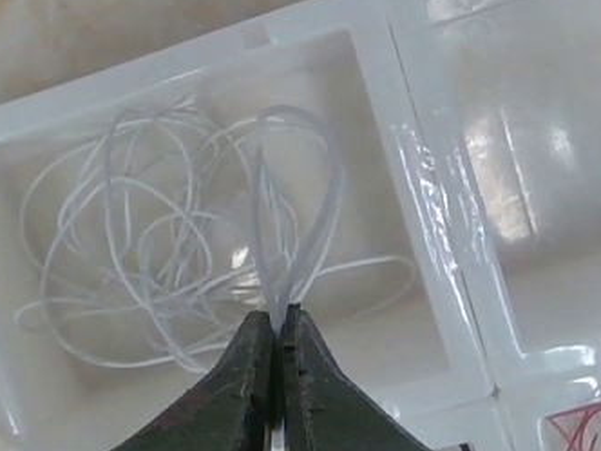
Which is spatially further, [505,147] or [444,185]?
[505,147]

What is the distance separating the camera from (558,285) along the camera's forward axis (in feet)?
0.793

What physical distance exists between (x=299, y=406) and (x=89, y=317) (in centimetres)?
21.1

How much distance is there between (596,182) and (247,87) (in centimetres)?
13.5

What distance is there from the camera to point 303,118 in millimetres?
266

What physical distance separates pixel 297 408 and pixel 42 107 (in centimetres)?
14.1

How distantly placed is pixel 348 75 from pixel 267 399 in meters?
0.183

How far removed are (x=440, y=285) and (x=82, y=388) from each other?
0.166 m

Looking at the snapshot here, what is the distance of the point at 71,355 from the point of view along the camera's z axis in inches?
11.35

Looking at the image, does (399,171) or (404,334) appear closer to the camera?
(399,171)

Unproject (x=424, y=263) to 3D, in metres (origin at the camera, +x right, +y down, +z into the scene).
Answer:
(0.034, 0.011, 0.197)

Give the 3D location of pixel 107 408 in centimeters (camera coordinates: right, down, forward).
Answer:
(-7.4, 7.0, 27.2)

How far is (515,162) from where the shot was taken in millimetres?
265

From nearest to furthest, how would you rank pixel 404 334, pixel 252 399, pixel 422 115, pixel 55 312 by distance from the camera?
1. pixel 252 399
2. pixel 422 115
3. pixel 404 334
4. pixel 55 312

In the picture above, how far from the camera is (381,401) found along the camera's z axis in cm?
20.3

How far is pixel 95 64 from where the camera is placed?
0.273 metres

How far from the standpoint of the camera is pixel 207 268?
0.279 m

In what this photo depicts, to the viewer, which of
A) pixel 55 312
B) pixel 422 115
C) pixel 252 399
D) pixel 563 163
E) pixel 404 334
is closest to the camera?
pixel 252 399

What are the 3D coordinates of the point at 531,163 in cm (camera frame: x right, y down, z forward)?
(8.6, -2.3, 26.5)

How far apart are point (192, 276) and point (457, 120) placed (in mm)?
133

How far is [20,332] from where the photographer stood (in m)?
0.260

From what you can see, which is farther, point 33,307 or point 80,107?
point 33,307

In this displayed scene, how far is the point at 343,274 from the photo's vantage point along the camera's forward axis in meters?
0.276
